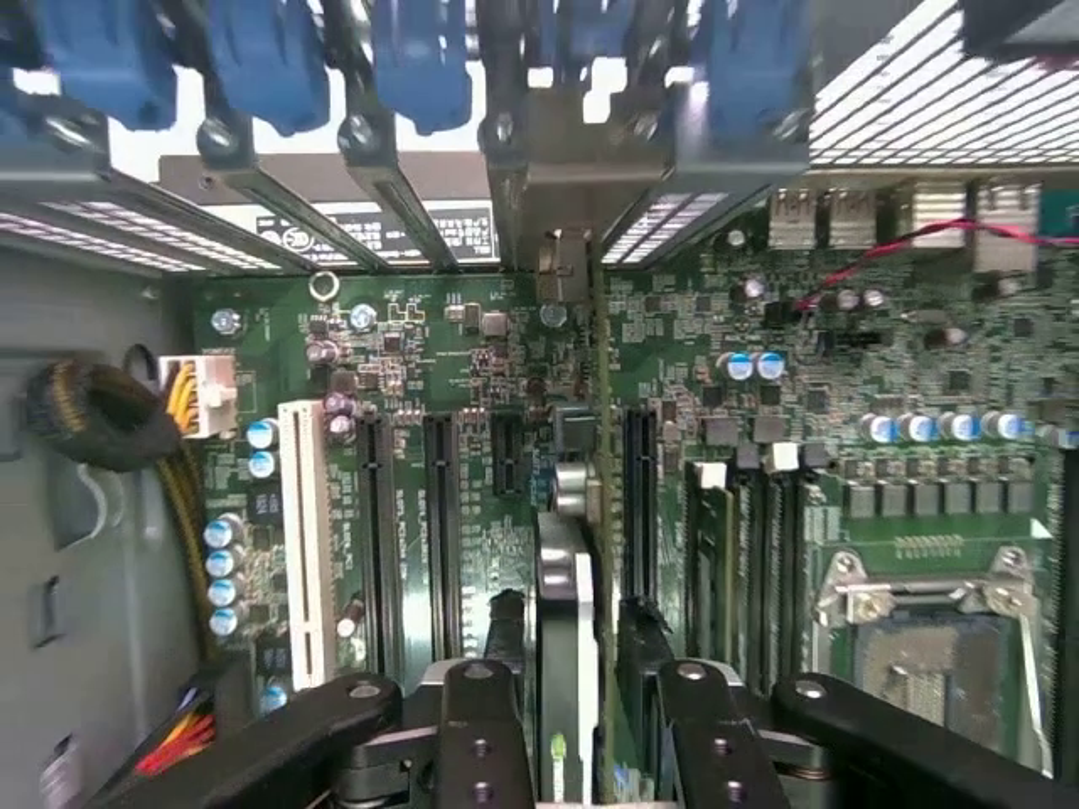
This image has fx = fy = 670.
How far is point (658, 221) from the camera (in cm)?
13.5
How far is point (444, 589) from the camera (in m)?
0.209
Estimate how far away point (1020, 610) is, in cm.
21.5
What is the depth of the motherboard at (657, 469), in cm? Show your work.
Actual size ≈ 26.8 cm
Edges: (220, 436), (1059, 500)
Size in the image = √((1059 - 220)² + (500 - 436)²) = 841 px
Distance = focal length × actual size / size in the image = 670 × 26.8 / 841 = 21.4 cm
